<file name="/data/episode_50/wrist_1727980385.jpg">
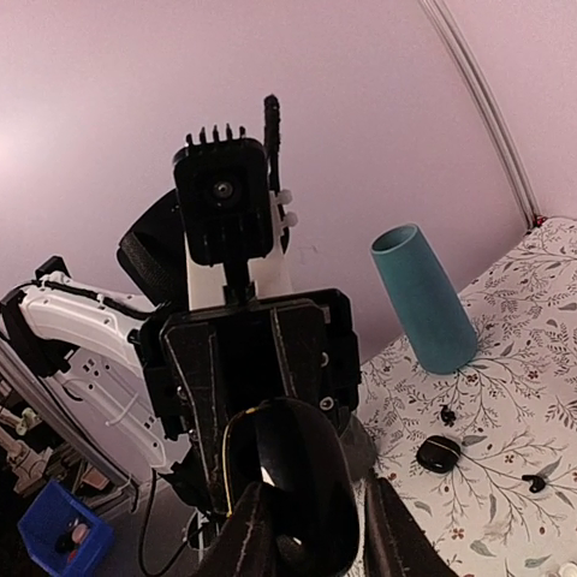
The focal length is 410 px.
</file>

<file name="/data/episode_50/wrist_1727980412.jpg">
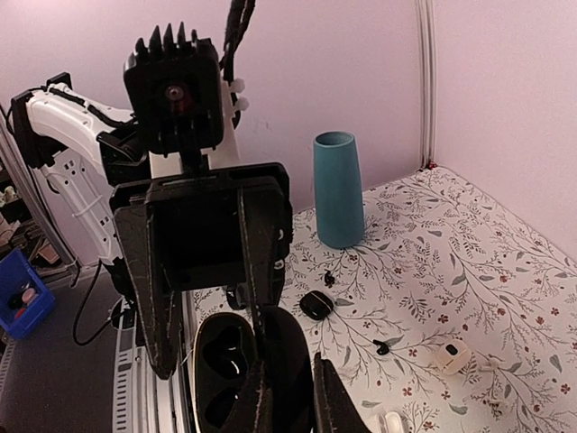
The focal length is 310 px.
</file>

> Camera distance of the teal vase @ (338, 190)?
52.5 centimetres
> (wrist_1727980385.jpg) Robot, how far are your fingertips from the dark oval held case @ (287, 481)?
1.3 centimetres
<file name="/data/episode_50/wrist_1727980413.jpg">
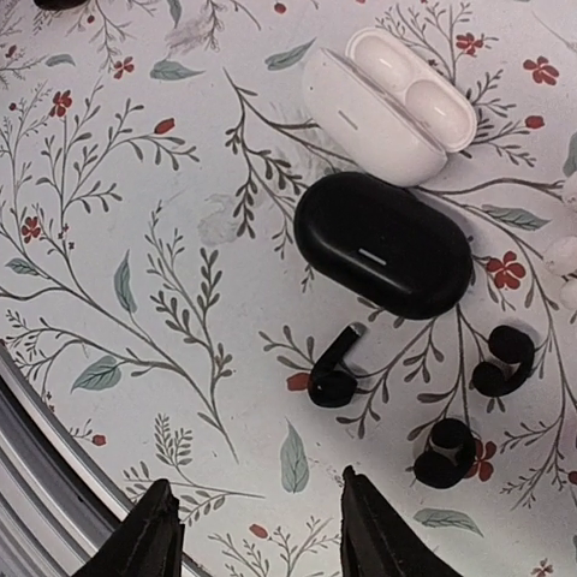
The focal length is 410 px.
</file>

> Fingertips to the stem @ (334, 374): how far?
6.2 centimetres
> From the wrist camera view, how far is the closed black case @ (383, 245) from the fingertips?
8.5 centimetres
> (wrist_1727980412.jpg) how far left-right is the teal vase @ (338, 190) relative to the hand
right by 8.4 centimetres
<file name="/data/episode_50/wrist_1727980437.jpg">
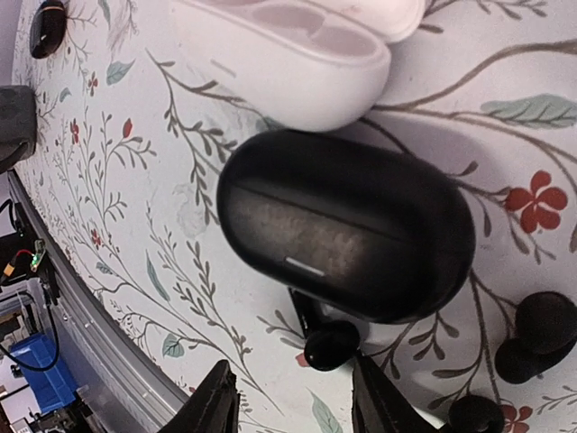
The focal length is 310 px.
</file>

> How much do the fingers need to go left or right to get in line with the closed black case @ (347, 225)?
right by 1.0 centimetres
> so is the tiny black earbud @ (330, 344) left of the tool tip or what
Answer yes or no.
no
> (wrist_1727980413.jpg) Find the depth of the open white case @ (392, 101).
13.7 centimetres
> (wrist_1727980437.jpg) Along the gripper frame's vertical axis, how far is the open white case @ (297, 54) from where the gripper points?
up by 9.2 centimetres
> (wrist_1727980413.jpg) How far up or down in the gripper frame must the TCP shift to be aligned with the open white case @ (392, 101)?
up by 9.1 centimetres
